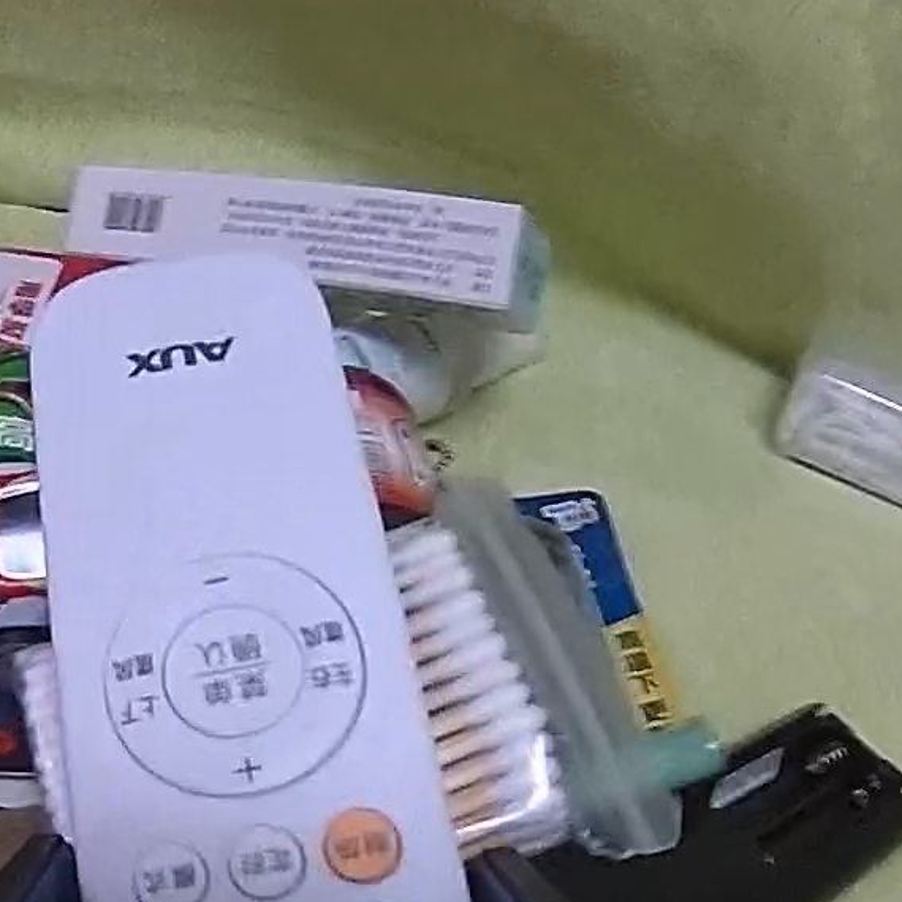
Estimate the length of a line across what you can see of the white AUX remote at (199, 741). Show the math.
Physical size ≈ 4.1 cm
Edges: (66, 761), (423, 710)
Size in pixels = √((423 − 66)² + (761 − 710)²) = 361 px
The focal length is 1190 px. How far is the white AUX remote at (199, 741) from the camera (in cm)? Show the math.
Depth = focal length × physical size / size in pixels = 1190 × 4.1 / 361 = 13.5 cm
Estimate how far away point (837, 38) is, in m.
0.273
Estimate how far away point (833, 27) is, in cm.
27.2
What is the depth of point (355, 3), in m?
0.293
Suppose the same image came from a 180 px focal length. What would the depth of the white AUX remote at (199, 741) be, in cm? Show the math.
Depth = focal length × physical size / size in pixels = 180 × 4.1 / 361 = 2.0 cm
